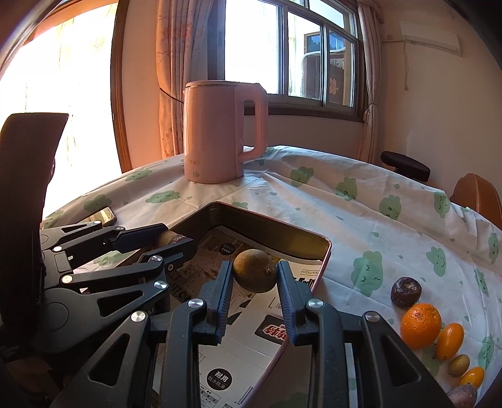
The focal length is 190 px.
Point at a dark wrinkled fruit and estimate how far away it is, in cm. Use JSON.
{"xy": [407, 291], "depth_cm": 14.0}
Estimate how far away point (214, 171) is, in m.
0.384
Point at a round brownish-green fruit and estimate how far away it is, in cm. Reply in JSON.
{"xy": [255, 272], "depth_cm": 10.7}
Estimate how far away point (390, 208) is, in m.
0.285
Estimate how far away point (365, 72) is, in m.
1.427
